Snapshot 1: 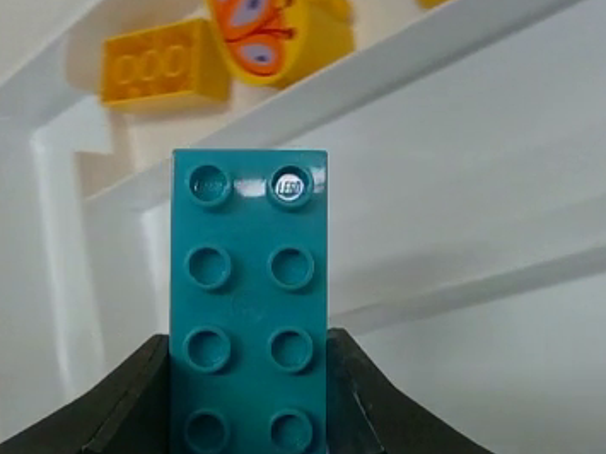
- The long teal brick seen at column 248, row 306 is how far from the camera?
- around 13 cm
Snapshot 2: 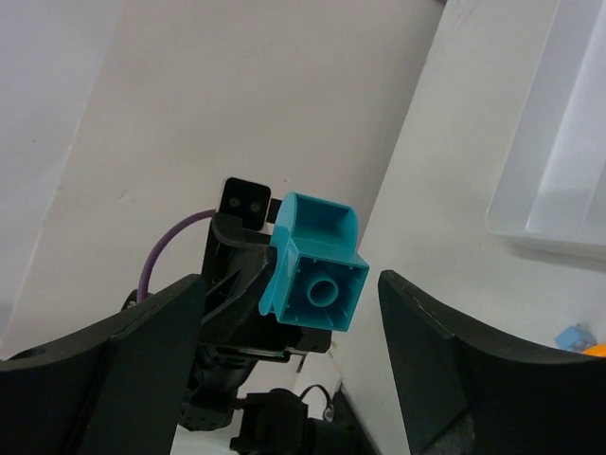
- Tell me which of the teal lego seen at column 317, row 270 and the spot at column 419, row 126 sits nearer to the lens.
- the teal lego seen at column 317, row 270
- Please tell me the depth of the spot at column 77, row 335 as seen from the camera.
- around 9 cm
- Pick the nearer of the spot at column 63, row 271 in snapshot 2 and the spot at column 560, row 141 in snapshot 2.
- the spot at column 560, row 141 in snapshot 2
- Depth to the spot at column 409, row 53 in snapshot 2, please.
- around 76 cm
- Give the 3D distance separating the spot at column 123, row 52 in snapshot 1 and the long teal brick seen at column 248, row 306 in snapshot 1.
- around 21 cm
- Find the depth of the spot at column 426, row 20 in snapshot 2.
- around 76 cm
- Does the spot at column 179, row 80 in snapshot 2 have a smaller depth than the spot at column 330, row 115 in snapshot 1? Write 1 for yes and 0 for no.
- 0
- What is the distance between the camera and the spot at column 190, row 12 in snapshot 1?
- around 30 cm
